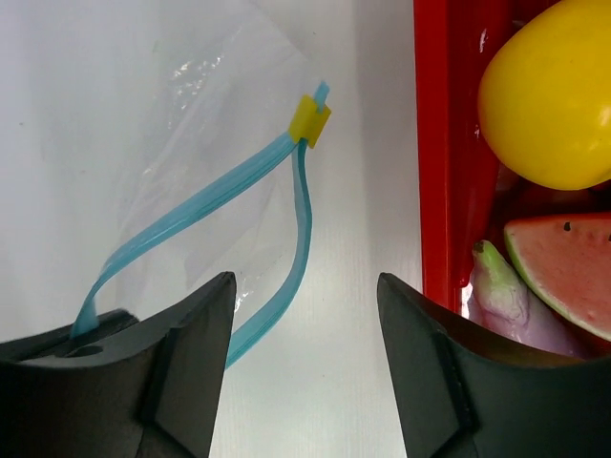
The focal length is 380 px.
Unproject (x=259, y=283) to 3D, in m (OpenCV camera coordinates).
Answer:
(-0.041, 0.042, 0.308)

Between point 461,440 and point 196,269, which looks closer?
point 461,440

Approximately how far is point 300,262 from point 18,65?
0.299 m

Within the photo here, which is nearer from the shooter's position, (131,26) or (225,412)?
(131,26)

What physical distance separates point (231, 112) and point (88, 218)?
17.6 cm

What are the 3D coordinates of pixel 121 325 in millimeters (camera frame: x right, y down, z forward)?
(-84, 42, 166)

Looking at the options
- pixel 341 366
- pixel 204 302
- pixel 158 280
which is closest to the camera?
pixel 204 302

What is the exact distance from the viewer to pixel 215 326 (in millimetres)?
119

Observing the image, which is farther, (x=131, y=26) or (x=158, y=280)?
(x=158, y=280)

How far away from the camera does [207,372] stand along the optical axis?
111 millimetres

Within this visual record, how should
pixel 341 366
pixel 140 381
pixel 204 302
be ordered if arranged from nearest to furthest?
1. pixel 140 381
2. pixel 204 302
3. pixel 341 366

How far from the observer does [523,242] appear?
0.600ft

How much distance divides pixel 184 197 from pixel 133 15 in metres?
0.142

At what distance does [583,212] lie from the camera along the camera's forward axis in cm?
19.5

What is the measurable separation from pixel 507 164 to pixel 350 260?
0.132 meters

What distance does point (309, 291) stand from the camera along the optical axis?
29.7 centimetres

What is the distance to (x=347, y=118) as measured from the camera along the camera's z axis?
25.6cm

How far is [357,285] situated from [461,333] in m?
0.199

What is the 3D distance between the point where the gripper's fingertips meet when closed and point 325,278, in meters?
0.142

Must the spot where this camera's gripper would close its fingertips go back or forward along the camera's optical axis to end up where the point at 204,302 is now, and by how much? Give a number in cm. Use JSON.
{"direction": "back", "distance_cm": 4.0}

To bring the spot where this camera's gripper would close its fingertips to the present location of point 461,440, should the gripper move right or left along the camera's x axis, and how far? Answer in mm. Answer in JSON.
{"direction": "right", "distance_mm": 31}

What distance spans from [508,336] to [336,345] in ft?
0.452

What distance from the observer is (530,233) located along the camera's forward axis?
0.599 feet

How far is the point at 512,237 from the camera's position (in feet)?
0.609

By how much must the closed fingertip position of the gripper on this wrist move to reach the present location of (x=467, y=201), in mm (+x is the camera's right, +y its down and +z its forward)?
(87, -36, 52)

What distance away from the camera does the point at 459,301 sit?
203 mm

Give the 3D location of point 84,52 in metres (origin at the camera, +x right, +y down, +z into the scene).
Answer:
(-0.183, -0.146, 0.300)
